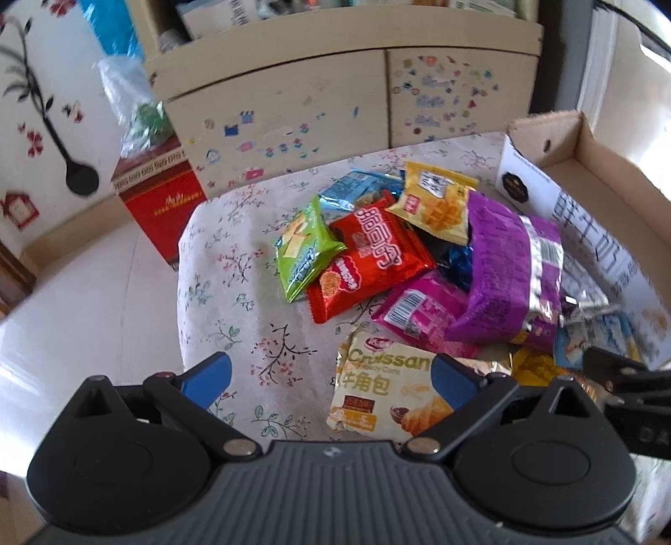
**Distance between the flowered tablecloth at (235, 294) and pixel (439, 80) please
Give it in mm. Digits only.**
368

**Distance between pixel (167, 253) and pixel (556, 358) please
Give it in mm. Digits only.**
737

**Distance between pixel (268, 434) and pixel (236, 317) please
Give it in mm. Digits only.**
108

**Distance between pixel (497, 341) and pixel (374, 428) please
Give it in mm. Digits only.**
115

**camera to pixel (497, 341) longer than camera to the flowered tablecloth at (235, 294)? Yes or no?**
No.

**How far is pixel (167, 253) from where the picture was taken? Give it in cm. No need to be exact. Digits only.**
66

